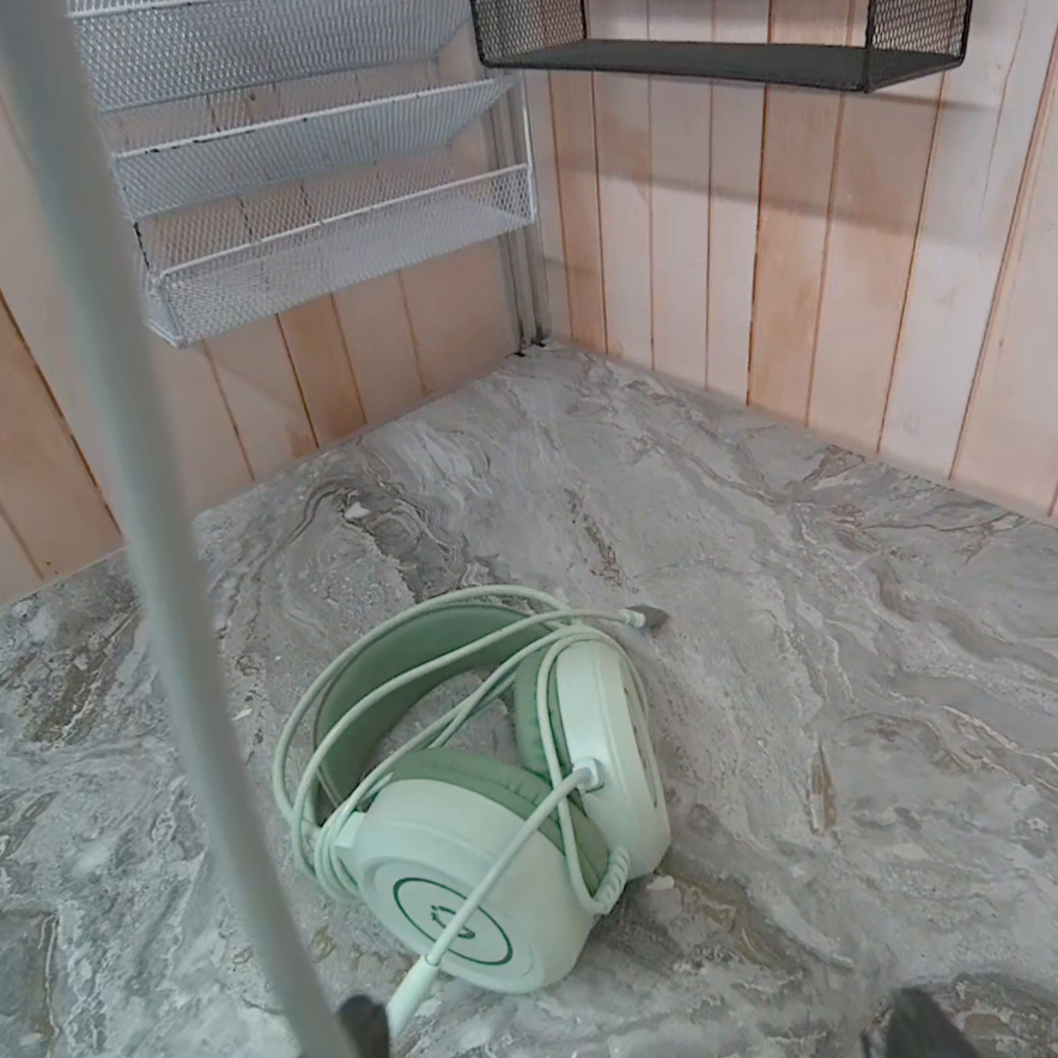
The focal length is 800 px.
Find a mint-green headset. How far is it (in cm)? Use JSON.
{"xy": [490, 852], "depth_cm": 28.1}
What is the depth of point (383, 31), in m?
0.611
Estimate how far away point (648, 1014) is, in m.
0.329
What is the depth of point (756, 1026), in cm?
32.3
